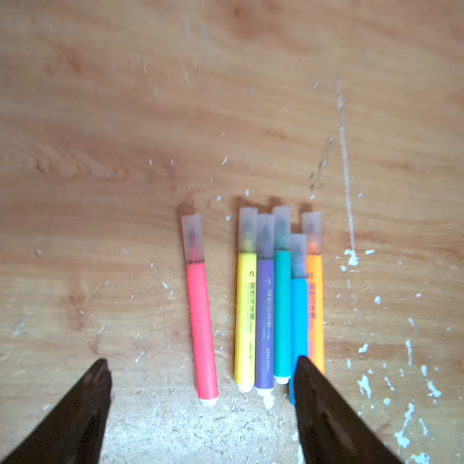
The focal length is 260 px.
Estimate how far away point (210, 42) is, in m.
0.242
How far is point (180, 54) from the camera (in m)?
0.234
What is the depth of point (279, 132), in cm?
24.8
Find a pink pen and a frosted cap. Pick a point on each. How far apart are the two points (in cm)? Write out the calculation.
Pink pen: pixel (205, 368), depth ~ 20.0 cm
Frosted cap: pixel (190, 221), depth ~ 21.6 cm
Gap in the image plane ~ 10.6 cm
Depth gap = 21.6 - 20.0 = 1.6 cm
Straight-line distance = sqrt(gap in the image plane**2 + depth gap**2) = sqrt(10.6**2 + 1.6**2) = 10.7 cm
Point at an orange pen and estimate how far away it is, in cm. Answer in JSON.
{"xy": [311, 218], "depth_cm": 23.6}
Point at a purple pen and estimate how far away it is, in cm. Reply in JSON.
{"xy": [265, 223], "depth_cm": 22.3}
